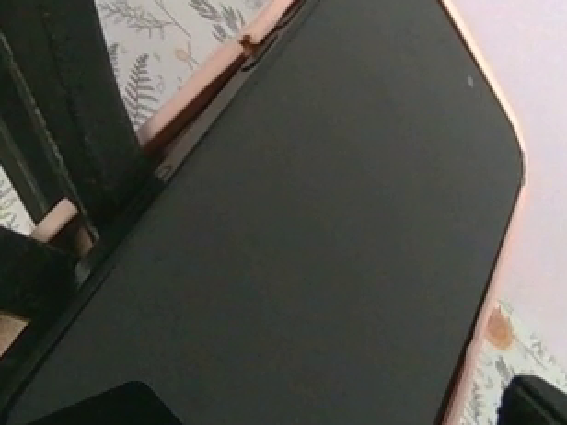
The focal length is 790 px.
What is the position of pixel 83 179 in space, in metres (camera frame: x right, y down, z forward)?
(-0.028, -0.005, 0.109)

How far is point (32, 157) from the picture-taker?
117 millimetres

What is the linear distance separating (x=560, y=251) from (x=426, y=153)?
39.7 cm

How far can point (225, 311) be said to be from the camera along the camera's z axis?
11.5 cm

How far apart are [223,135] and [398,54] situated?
0.181ft

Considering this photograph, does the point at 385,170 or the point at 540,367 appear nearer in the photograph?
the point at 385,170

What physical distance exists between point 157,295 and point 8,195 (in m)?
0.30

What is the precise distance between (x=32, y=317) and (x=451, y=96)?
109 mm

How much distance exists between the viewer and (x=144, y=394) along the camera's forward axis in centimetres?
10.2

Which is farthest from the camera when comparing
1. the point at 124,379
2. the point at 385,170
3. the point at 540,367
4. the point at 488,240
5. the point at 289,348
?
the point at 540,367

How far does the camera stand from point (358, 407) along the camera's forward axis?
0.13 metres

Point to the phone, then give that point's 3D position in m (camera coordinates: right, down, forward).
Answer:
(310, 236), at (0.004, 0.004, 0.132)

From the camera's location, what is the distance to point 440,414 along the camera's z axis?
0.493ft

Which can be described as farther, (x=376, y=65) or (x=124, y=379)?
(x=376, y=65)

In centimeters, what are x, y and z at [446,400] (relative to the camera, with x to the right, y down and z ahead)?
(2.9, 3.4, 15.2)

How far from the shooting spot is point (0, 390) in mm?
88

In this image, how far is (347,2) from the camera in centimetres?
15.2

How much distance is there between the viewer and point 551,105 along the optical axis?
0.49 metres
